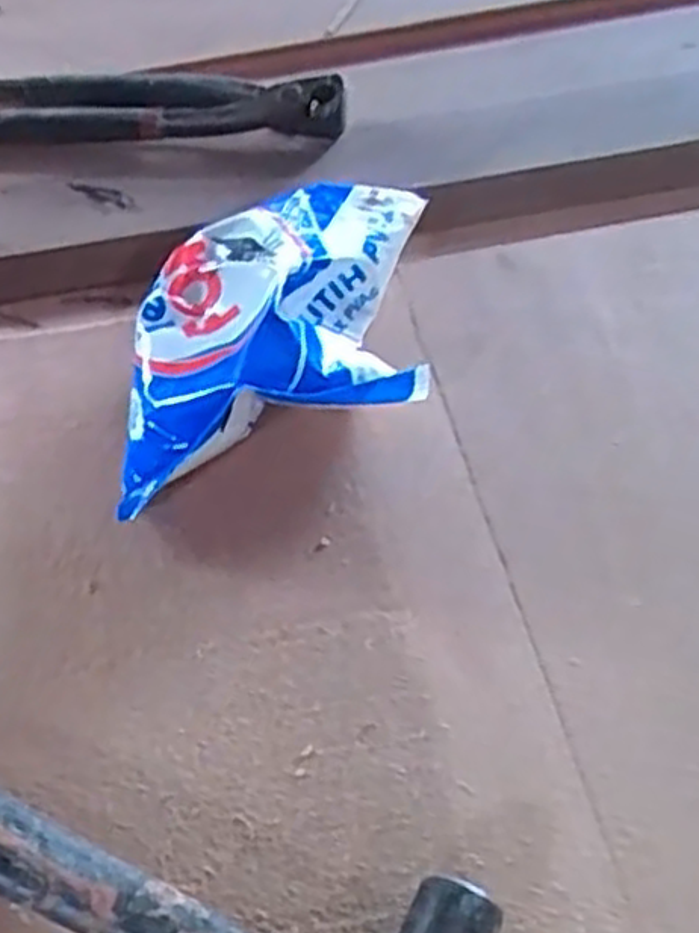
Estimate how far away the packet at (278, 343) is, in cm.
40.8
